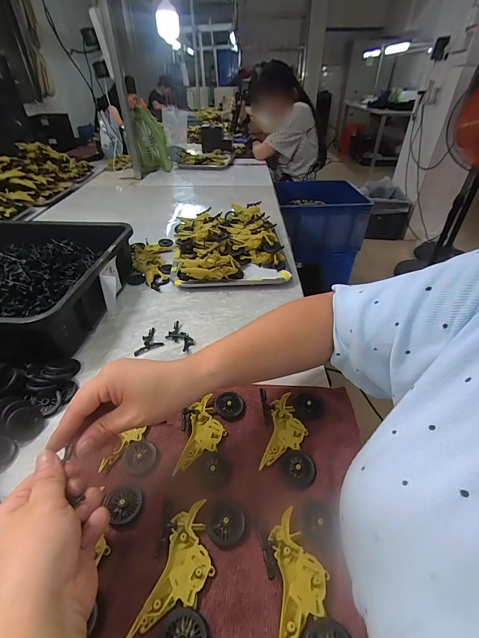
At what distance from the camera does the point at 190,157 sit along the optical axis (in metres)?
1.531

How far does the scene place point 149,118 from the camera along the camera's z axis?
135.4 cm

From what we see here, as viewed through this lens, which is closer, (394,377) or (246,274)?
(394,377)

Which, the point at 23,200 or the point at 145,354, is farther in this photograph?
the point at 23,200

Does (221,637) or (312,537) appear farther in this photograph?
(312,537)

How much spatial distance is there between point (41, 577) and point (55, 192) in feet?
4.408

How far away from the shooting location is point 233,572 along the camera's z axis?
263mm

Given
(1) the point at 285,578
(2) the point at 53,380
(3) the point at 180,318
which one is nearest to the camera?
(1) the point at 285,578

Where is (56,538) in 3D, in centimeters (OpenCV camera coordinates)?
(-11.2, 13.4, 18.3)

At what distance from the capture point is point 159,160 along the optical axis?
1.515m

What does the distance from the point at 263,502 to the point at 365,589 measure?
4.34 inches

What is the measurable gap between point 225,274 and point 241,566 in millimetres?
467

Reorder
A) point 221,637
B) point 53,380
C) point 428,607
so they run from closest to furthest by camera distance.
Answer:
point 428,607 → point 221,637 → point 53,380

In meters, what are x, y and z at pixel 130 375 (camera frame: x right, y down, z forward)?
(-0.091, 0.048, 0.250)

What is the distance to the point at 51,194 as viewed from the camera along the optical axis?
1.156 m

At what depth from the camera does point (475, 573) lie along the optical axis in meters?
0.160

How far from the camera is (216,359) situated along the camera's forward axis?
0.941 feet

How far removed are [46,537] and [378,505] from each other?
22.7 centimetres

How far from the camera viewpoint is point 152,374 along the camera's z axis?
0.847ft

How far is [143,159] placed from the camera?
148.1 cm

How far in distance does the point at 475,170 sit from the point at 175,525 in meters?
2.361

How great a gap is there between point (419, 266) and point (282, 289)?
90.21 inches

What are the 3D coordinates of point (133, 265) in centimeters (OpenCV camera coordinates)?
(-24.1, -12.2, 68.3)
